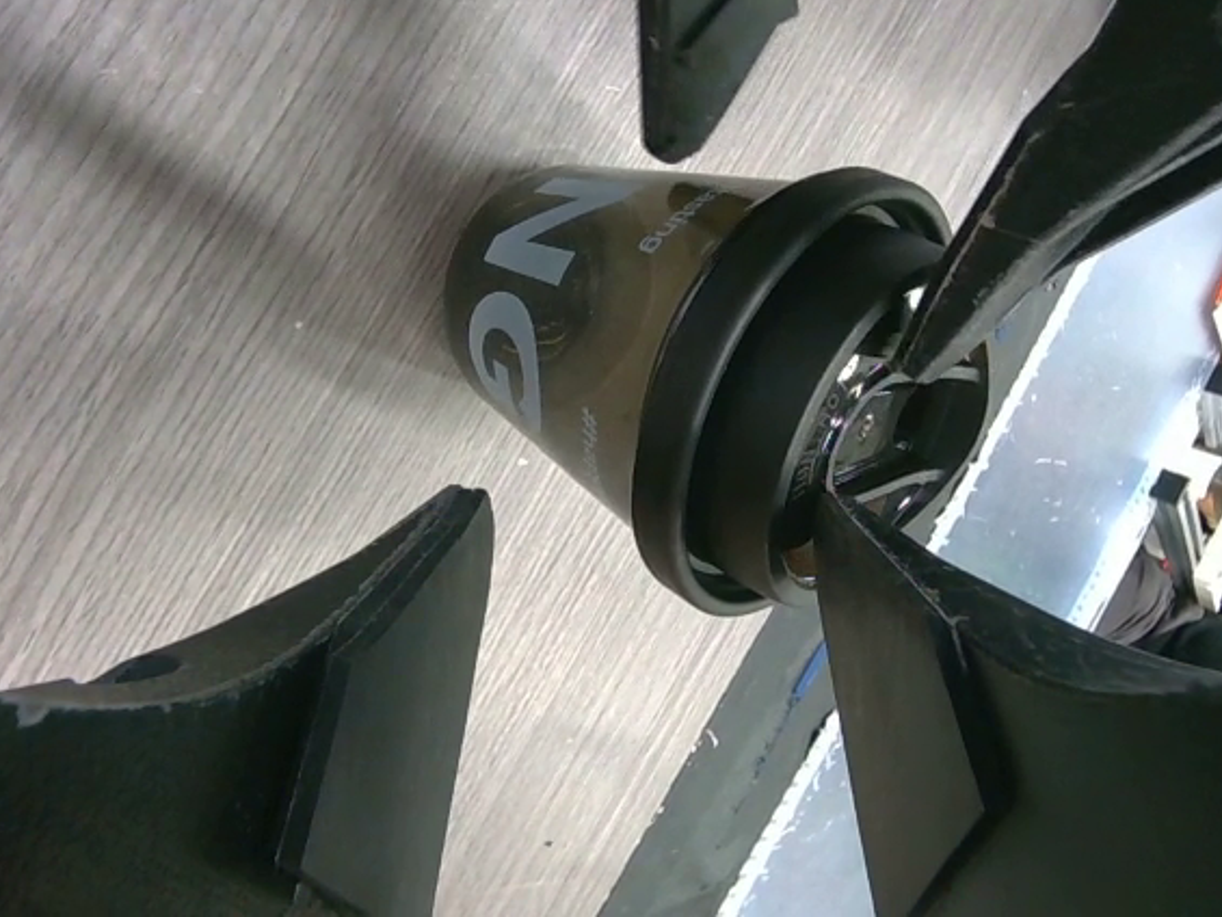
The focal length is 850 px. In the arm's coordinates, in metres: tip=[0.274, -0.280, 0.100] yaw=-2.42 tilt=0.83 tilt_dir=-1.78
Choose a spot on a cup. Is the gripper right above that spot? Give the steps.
Cup: pixel (569, 323)
Where the gripper would land: (649, 506)
Error right in the picture ≈ 0.003 m
Error up in the picture ≈ 0.027 m
Picture right, in the arm's axes = (cos(yaw), sin(yaw)) = (cos(-2.42), sin(-2.42)) = (-0.751, -0.661)
Picture up, in the arm's axes = (-sin(yaw), cos(yaw)) = (0.661, -0.751)
Move = error right * picture right + error up * picture up = 0.003 * (-0.751, -0.661) + 0.027 * (0.661, -0.751) = (0.016, -0.022) m
Goal = tip + move = (0.274, -0.280) + (0.016, -0.022) = (0.290, -0.302) m
Length of the move = sqrt(0.016^2 + (-0.022)^2) = 0.027 m
Lined up (within 0.02 m)? 0.027 >= 0.02, so no
